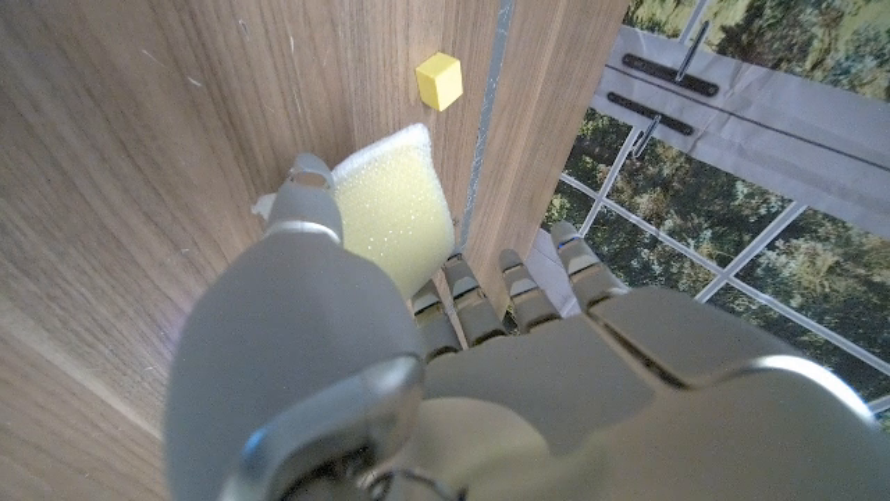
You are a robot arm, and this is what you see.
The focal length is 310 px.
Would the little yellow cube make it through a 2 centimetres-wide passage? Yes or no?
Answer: no
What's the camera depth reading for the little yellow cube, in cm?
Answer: 22.9 centimetres
